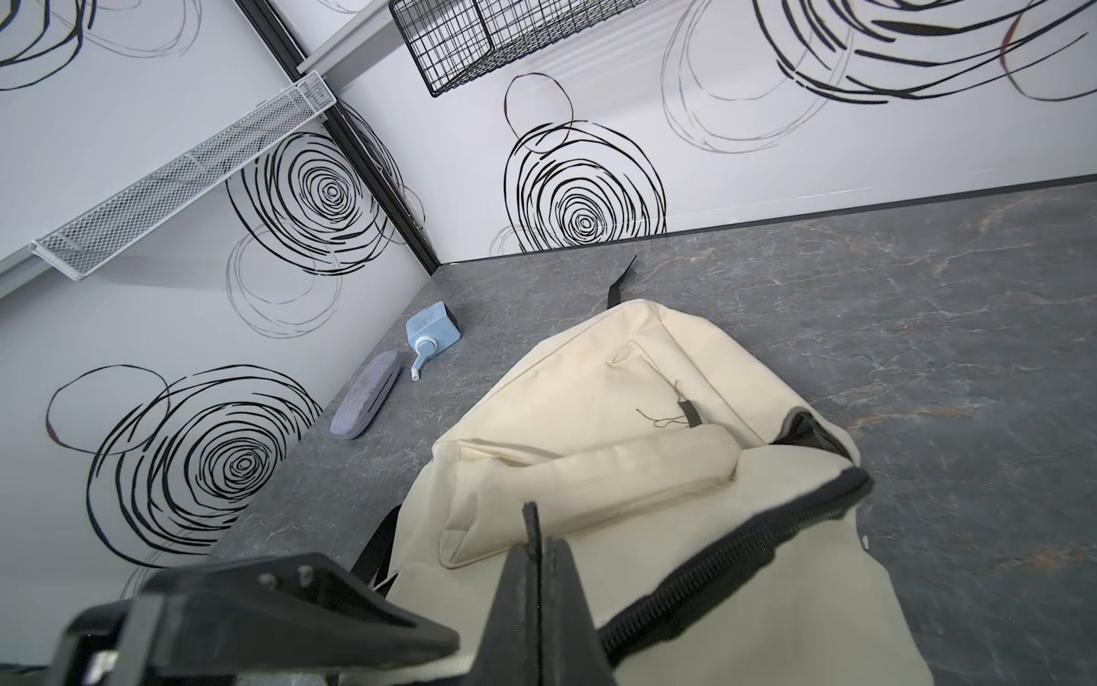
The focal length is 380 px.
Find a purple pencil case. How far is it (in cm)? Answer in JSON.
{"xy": [367, 394], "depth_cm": 61.5}
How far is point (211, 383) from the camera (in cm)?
63.4
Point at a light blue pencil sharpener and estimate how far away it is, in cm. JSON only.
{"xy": [432, 327], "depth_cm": 64.0}
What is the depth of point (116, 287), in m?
0.545
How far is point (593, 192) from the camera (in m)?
0.670
